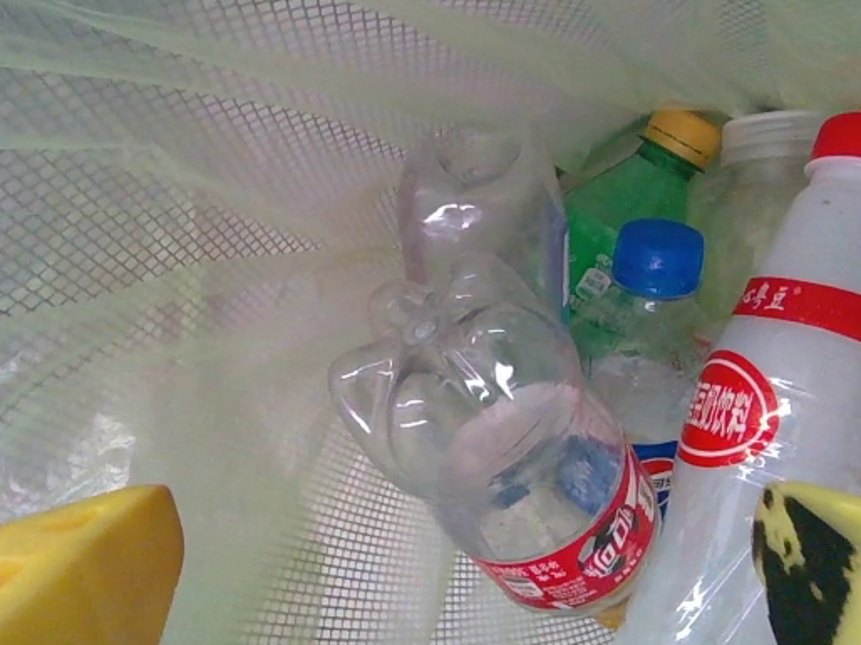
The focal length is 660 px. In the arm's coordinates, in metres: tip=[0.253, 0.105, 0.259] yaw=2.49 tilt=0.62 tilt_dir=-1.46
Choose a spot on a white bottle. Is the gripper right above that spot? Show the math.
White bottle: at (788, 394)
Spot straight below the gripper: (662, 355)
Error right in the image ≈ 0.041 m
Error up in the image ≈ -0.004 m
Image right, in the arm's axes = (cos(yaw), sin(yaw)) = (cos(2.49), sin(2.49)) = (-0.795, 0.606)
Image up, in the arm's axes = (-sin(yaw), cos(yaw)) = (-0.606, -0.795)
Move = error right · image right + error up · image up = 0.041 · (-0.795, 0.606) + (-0.004) · (-0.606, -0.795) = (-0.030, 0.028) m
Goal = tip + move = (0.253, 0.105) + (-0.030, 0.028) = (0.223, 0.133) m
Length of the move = √((-0.030)² + 0.028²) = 0.041 m
Lined up (within 0.02 m)? 0.041 ≥ 0.02, so no
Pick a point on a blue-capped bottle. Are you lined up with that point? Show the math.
Blue-capped bottle: at (639, 334)
Spot straight below the gripper: (662, 355)
Error right in the image ≈ -0.008 m
Error up in the image ≈ 0.008 m
Image right, in the arm's axes = (cos(yaw), sin(yaw)) = (cos(2.49), sin(2.49)) = (-0.795, 0.606)
Image up, in the arm's axes = (-sin(yaw), cos(yaw)) = (-0.606, -0.795)
Move = error right · image right + error up · image up = -0.008 · (-0.795, 0.606) + 0.008 · (-0.606, -0.795) = (0.002, -0.011) m
Goal = tip + move = (0.253, 0.105) + (0.002, -0.011) = (0.255, 0.094) m
Length of the move = √(0.002² + (-0.011)²) = 0.011 m
Lined up (within 0.02 m)? 0.011 < 0.02, so yes
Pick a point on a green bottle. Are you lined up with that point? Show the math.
Green bottle: at (647, 185)
Spot straight below the gripper: (662, 355)
Error right in the image ≈ -0.013 m
Error up in the image ≈ 0.066 m
Image right, in the arm's axes = (cos(yaw), sin(yaw)) = (cos(2.49), sin(2.49)) = (-0.795, 0.606)
Image up, in the arm's axes = (-sin(yaw), cos(yaw)) = (-0.606, -0.795)
Move = error right · image right + error up · image up = -0.013 · (-0.795, 0.606) + 0.066 · (-0.606, -0.795) = (-0.030, -0.060) m
Goal = tip + move = (0.253, 0.105) + (-0.030, -0.060) = (0.223, 0.045) m
Length of the move = √((-0.030)² + (-0.060)²) = 0.067 m
Lined up (within 0.02 m)? 0.067 ≥ 0.02, so no
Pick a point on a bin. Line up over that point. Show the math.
Bin: at (191, 62)
Spot straight below the gripper: (662, 355)
Error right in the image ≈ -0.067 m
Error up in the image ≈ 0.077 m
Image right, in the arm's axes = (cos(yaw), sin(yaw)) = (cos(2.49), sin(2.49)) = (-0.795, 0.606)
Image up, in the arm's axes = (-sin(yaw), cos(yaw)) = (-0.606, -0.795)
Move = error right · image right + error up · image up = -0.067 · (-0.795, 0.606) + 0.077 · (-0.606, -0.795) = (0.007, -0.102) m
Goal = tip + move = (0.253, 0.105) + (0.007, -0.102) = (0.260, 0.003) m
Length of the move = √(0.007² + (-0.102)²) = 0.102 m
Lined up before the move (within 0.02 m)? 0.102 ≥ 0.02, so no
